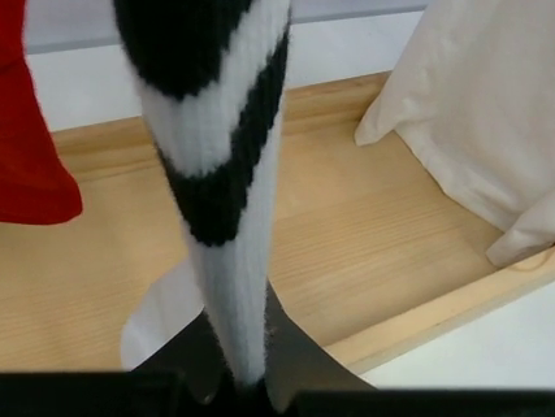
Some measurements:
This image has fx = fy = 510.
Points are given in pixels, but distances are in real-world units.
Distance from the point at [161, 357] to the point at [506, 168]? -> 16.8 in
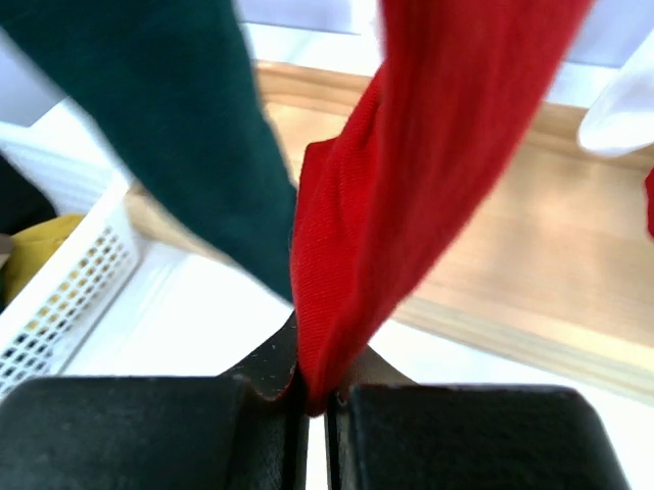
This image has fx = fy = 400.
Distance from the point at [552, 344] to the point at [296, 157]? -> 11.6 in
